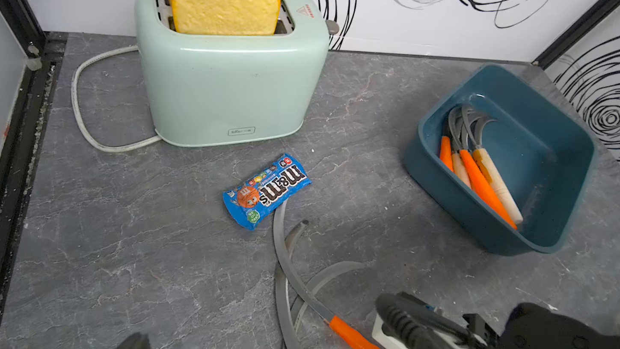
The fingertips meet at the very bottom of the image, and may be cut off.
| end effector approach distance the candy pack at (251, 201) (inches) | 11 |
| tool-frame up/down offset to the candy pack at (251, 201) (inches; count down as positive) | 4 |
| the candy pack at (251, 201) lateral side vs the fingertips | left |
